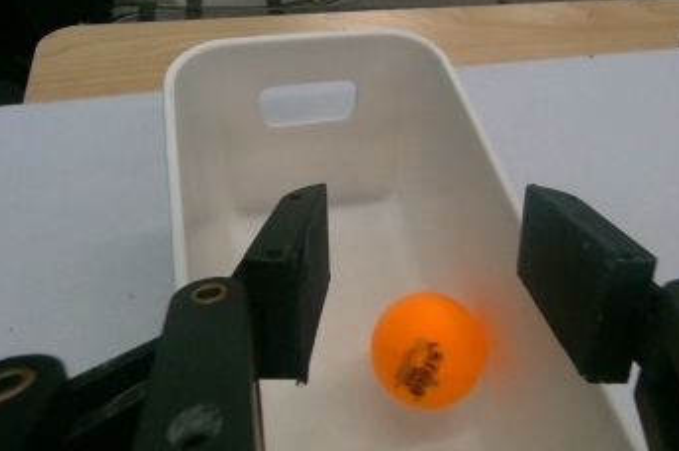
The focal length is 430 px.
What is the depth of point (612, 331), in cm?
7.5
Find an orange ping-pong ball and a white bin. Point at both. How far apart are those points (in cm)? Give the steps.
Orange ping-pong ball: pixel (426, 343), depth ≈ 15.7 cm
White bin: pixel (424, 204), depth ≈ 19.9 cm
Difference across the image ≈ 5.2 cm
Depth difference = 19.9 − 15.7 = 4.2 cm
Total distance = √(difference across the image² + depth difference²) = √(5.2² + 4.2²) = 6.7 cm
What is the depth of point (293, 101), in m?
0.270
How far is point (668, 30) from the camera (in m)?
0.411
